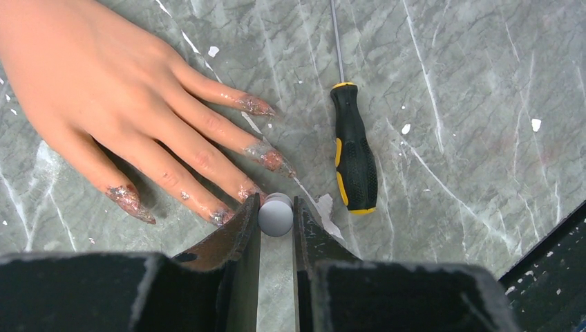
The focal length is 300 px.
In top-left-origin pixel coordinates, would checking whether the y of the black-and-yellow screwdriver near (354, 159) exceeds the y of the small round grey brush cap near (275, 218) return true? No
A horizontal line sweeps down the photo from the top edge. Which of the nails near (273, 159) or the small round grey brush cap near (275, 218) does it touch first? The nails
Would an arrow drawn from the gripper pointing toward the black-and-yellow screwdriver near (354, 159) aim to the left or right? Right
